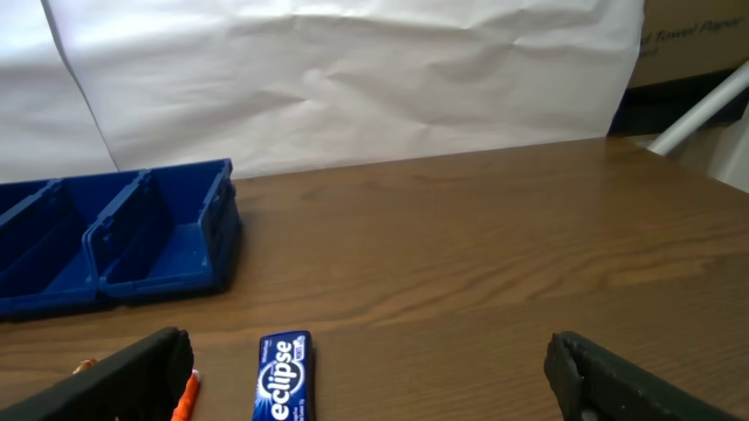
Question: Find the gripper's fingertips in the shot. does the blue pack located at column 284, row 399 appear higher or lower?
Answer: In the shot, the blue pack located at column 284, row 399 appears lower than the gripper's fingertips.

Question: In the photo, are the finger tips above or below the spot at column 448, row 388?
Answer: The finger tips appear above the spot at column 448, row 388 in the photo.

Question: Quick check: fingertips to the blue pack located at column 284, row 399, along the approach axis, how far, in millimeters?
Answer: About 87 millimeters.

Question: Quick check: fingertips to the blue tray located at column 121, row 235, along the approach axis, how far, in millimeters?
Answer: About 234 millimeters.

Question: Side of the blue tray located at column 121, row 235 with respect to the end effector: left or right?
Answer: Confirmed: left.

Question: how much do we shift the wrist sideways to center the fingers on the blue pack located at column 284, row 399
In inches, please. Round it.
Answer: 2 inches left to line up with the blue pack located at column 284, row 399.

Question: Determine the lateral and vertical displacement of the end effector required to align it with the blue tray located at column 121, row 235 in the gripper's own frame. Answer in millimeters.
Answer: The alignment correction needed for the blue tray located at column 121, row 235 in gripper coordinates is 246 millimeters left and 118 millimeters down.

